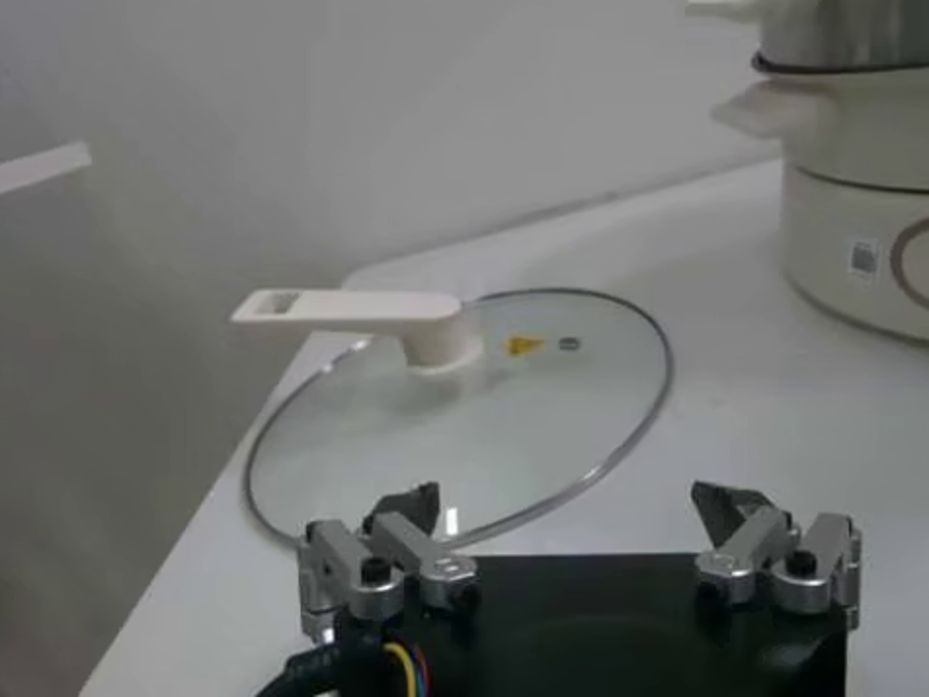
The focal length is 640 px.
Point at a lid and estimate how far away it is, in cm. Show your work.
Position in the image: (514, 428)
Edge pixels: (249, 503), (671, 351)
Size in pixels = √((671 − 249)² + (503 − 351)²) = 449 px
Physical size ≈ 27.2 cm
Depth = focal length × physical size / size in pixels = 640 × 27.2 / 449 = 38.8 cm
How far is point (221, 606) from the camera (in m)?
0.310
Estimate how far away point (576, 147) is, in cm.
69.4
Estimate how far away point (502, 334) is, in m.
0.481
